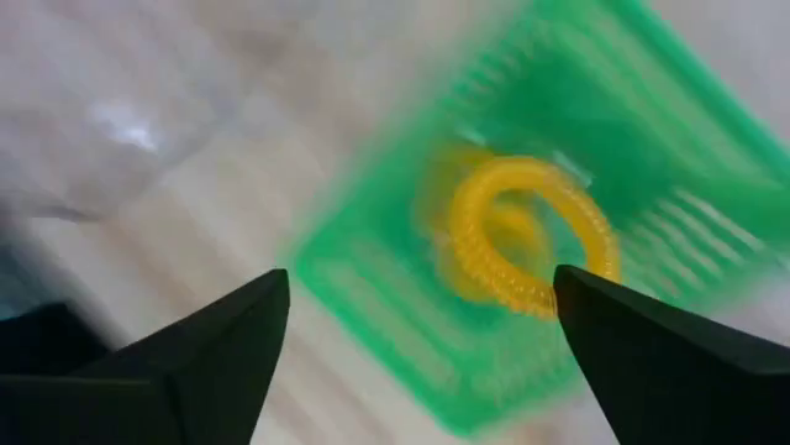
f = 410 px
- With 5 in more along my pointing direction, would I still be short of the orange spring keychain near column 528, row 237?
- No
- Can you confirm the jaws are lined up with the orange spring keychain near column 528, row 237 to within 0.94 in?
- No
